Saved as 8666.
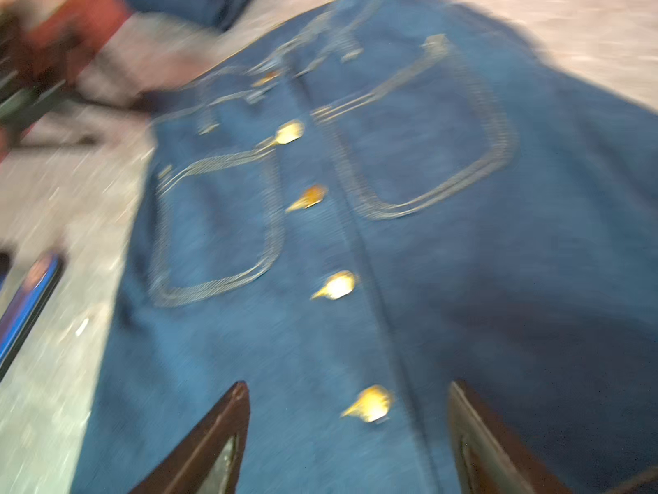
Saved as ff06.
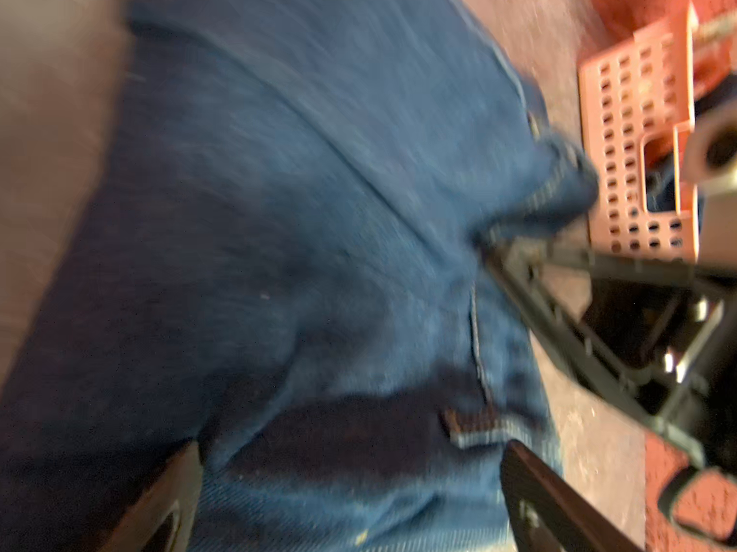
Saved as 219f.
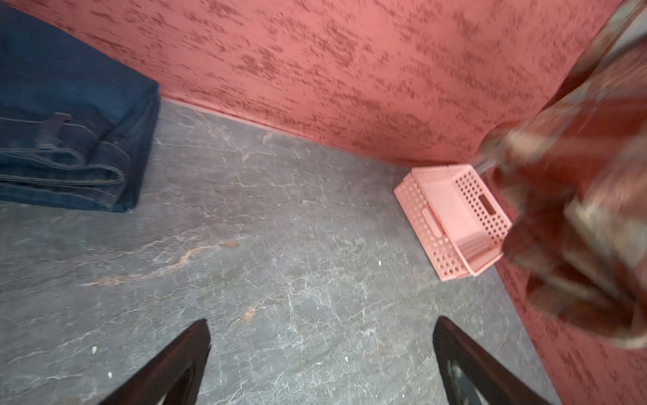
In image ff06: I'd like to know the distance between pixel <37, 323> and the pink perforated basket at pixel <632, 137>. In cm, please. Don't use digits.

Forty-four centimetres

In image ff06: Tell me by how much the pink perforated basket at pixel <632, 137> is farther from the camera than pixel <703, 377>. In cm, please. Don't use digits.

Nineteen centimetres

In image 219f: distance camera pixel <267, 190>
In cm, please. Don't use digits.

Forty-three centimetres

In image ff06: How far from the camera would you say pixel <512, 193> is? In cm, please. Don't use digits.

Eighteen centimetres

